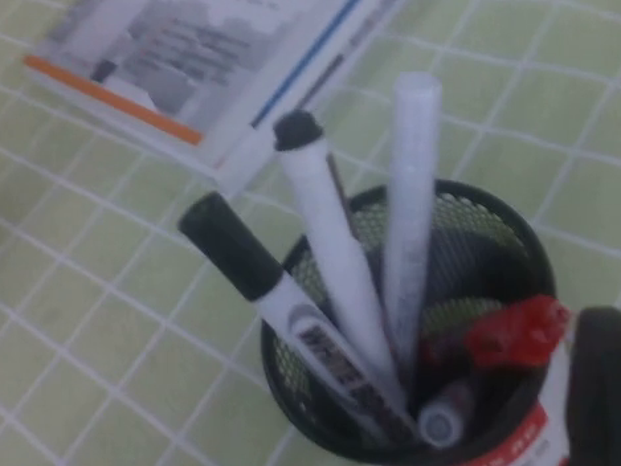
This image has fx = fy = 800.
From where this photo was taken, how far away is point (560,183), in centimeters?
around 35.1 centimetres
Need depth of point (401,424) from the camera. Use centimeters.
around 26.2 centimetres
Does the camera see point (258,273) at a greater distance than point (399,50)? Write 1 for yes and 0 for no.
0
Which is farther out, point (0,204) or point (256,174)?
point (0,204)
